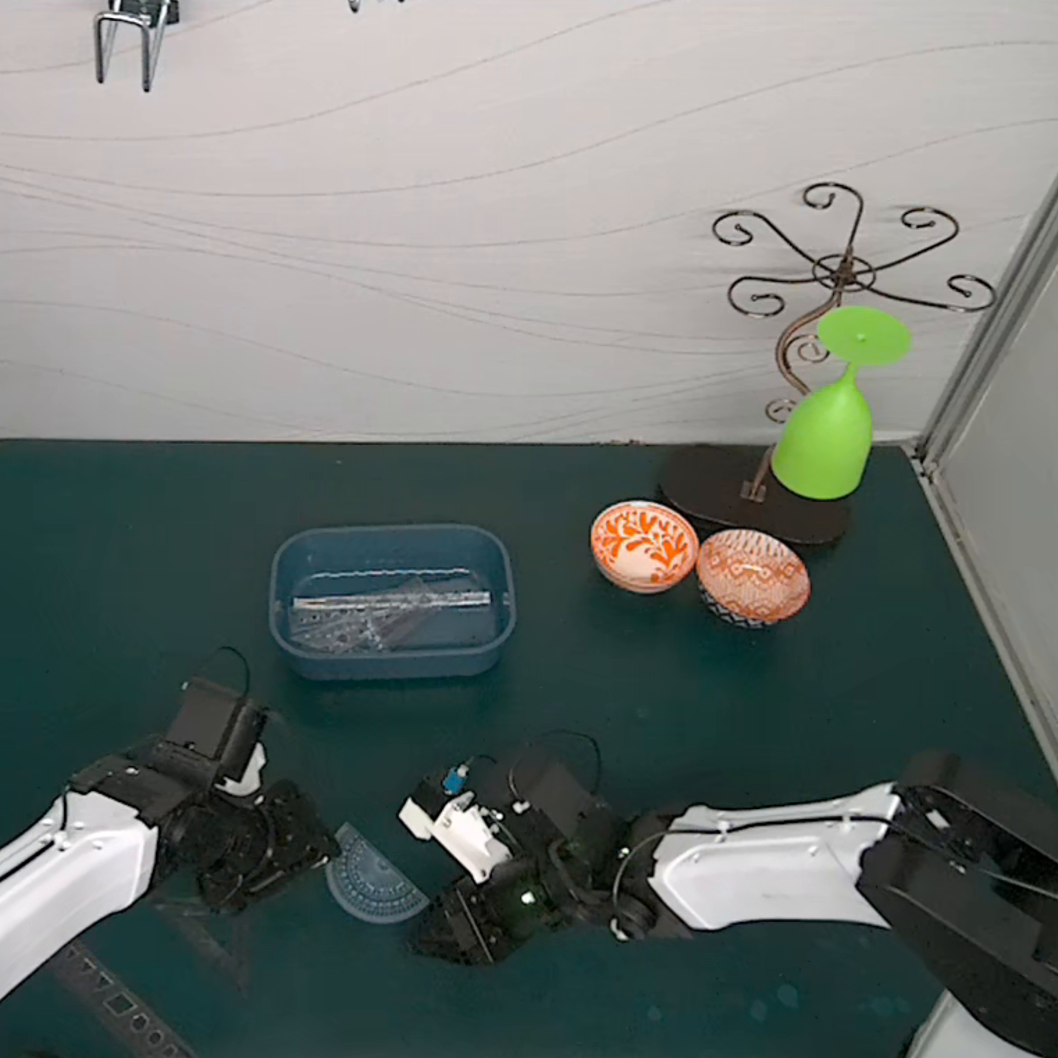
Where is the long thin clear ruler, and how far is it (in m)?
(376, 601), 1.076 m
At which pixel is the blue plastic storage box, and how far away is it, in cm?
(348, 601), 107.8 cm
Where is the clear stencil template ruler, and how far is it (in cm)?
(367, 623), 106.4 cm
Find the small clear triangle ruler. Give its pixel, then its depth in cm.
(228, 937), 86.8 cm
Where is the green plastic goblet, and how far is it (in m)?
(826, 442), 0.928 m
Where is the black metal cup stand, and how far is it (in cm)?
(733, 491), 117.3 cm
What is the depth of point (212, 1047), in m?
0.808
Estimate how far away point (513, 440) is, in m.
1.278
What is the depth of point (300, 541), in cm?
106.3
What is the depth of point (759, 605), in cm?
107.9
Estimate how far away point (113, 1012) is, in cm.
82.8
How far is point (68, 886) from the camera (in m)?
0.543
